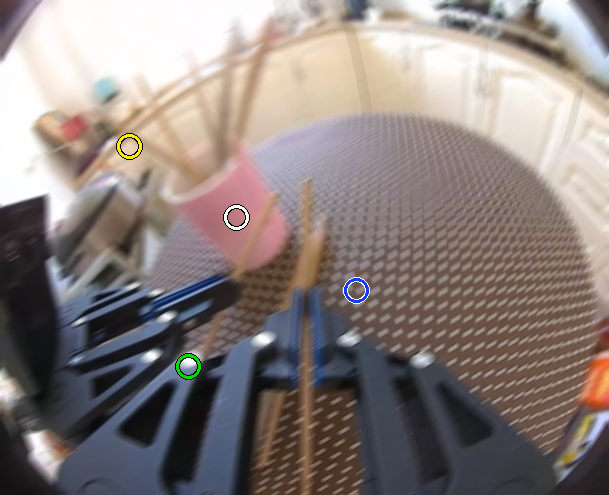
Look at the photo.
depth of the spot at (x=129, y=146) approx. 820 mm
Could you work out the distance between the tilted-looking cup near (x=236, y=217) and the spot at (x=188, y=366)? approx. 129 mm
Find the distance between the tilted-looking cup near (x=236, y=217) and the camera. approx. 175 mm
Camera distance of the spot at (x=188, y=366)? approx. 61 mm
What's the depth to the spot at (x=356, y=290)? approx. 194 mm
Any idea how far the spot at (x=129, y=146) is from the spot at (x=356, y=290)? approx. 1170 mm
